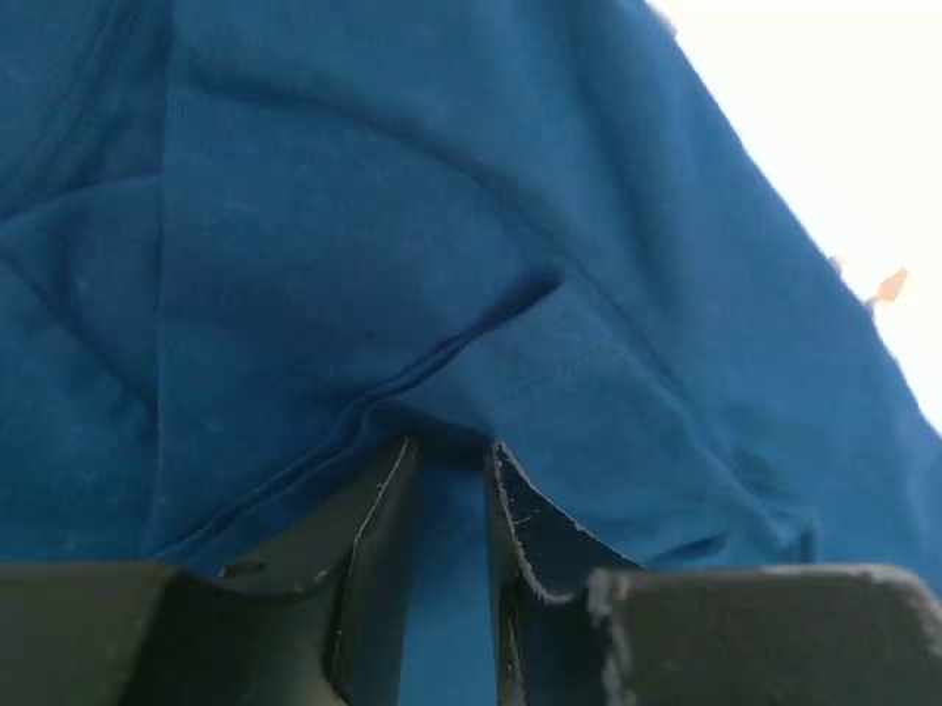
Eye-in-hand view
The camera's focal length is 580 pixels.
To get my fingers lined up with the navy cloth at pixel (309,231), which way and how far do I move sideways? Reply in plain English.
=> 3.0cm to the left or so.
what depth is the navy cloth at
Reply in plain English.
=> It's about 12.8cm away.
